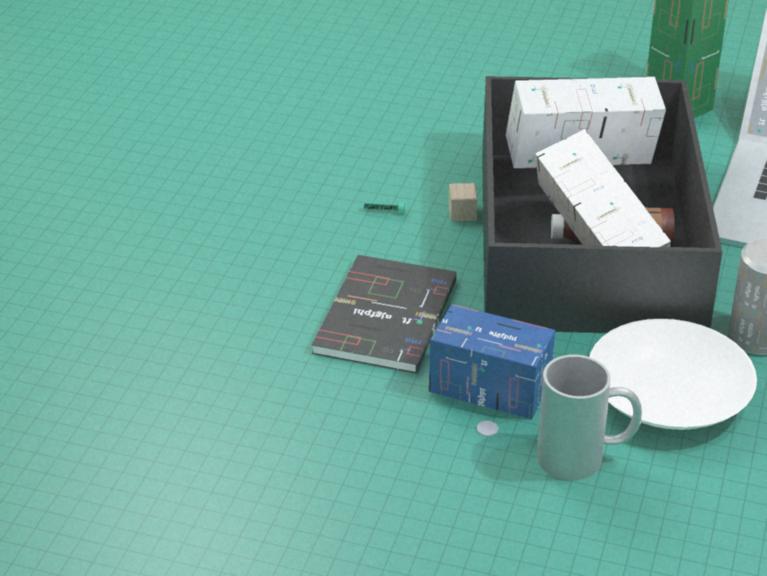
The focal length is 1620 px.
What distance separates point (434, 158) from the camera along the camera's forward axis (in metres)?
2.181

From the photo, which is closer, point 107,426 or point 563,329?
point 107,426

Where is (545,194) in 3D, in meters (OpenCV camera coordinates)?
(0.210, -0.121, 2.105)

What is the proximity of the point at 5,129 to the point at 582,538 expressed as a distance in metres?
1.058

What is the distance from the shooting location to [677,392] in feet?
5.881

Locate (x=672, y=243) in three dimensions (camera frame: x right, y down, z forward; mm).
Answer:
(353, -54, 1981)

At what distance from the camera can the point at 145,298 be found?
193.3 cm

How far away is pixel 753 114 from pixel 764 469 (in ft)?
2.140

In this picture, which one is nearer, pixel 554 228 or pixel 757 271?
pixel 757 271

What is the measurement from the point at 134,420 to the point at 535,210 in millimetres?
612

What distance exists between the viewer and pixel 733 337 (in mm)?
1856

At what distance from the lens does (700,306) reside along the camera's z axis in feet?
6.076

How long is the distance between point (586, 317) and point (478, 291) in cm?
14.6

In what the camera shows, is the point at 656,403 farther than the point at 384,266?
No

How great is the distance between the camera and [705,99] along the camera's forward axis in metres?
2.257

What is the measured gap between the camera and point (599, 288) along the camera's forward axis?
1.843 meters

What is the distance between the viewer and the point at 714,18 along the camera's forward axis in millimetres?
2178
